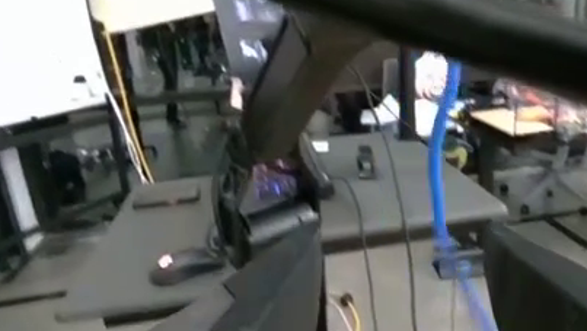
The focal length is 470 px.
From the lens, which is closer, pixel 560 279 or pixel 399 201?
pixel 560 279

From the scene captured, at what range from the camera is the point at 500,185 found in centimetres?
332.7

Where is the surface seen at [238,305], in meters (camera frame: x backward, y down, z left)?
(-0.069, 0.020, 0.008)

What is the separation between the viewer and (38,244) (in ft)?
10.249

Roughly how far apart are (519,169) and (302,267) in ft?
11.921

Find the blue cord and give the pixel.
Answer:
(437, 162)

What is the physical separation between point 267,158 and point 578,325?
0.352 metres

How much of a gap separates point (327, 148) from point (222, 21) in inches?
16.28

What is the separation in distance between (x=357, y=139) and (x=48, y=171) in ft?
8.190

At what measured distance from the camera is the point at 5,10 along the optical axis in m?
2.585

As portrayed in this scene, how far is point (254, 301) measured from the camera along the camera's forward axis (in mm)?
70

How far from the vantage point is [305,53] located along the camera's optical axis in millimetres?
300

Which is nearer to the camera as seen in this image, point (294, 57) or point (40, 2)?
point (294, 57)

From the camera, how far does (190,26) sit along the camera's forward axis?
3.367 meters

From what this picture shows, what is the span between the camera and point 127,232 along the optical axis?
1068 mm

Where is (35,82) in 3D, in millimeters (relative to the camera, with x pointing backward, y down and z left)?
(-2711, -444, 1359)

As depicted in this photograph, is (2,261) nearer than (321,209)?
No

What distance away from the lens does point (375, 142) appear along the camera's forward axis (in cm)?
126.0
